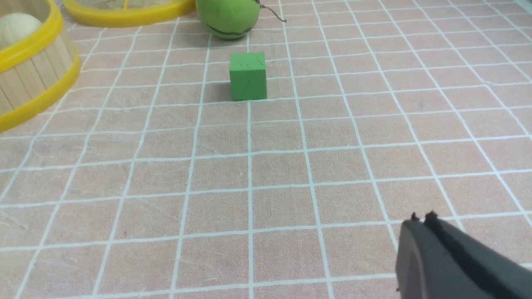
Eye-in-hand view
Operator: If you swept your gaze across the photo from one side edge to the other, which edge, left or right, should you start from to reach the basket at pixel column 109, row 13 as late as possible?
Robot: right
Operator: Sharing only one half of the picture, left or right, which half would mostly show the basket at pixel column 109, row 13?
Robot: left
